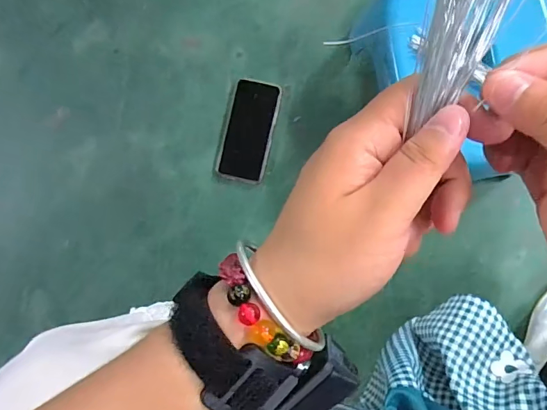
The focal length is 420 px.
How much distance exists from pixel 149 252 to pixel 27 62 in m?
0.403

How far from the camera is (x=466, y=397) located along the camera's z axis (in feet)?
1.207

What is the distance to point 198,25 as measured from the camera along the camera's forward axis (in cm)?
72.8

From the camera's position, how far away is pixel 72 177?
753 millimetres

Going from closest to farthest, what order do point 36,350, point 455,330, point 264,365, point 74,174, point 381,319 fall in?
point 264,365
point 36,350
point 455,330
point 381,319
point 74,174

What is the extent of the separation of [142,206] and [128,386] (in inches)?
22.10

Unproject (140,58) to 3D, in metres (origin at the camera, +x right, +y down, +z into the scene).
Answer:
(-0.228, -0.254, 0.751)

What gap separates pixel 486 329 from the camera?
0.402 meters

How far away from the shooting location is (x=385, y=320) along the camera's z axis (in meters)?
0.673

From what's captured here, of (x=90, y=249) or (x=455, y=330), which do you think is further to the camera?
(x=90, y=249)

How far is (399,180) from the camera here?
0.571ft

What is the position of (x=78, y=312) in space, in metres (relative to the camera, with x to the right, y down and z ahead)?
(-0.340, 0.189, 0.772)

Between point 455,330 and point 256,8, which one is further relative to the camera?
point 256,8

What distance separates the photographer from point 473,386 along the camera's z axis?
0.379 metres

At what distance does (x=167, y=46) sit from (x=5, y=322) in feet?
1.827

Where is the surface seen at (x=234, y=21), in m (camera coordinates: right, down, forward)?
(-0.064, -0.308, 0.719)

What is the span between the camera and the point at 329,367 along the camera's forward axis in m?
0.217

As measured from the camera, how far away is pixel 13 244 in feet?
2.589

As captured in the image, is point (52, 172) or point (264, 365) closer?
point (264, 365)

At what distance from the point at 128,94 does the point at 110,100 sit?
3.5 centimetres

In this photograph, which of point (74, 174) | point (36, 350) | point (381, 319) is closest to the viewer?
point (36, 350)

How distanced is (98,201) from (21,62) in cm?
29.1

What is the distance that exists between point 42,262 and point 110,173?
0.681 ft
